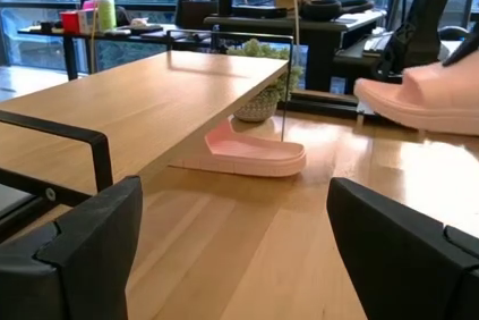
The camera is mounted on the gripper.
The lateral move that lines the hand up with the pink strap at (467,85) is 10 in right.
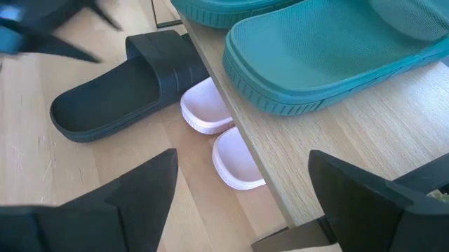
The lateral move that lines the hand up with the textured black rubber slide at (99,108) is 7 in left.
